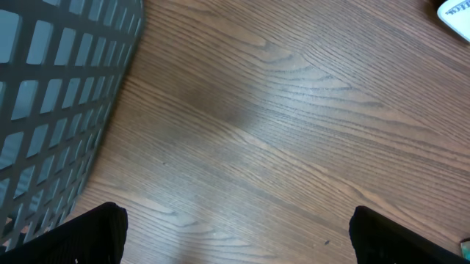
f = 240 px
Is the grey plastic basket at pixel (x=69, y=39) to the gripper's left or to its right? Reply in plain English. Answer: With respect to the fingers, the grey plastic basket at pixel (x=69, y=39) is located on the left.
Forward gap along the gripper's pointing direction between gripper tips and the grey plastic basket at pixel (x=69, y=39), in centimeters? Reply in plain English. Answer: Along where the gripper points, the separation between its tips and the grey plastic basket at pixel (x=69, y=39) is 10cm.
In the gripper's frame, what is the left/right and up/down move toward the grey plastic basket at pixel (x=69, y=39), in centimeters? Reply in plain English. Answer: Aligning the claw with the grey plastic basket at pixel (x=69, y=39) in the tool frame takes 11cm to the left and 6cm up.
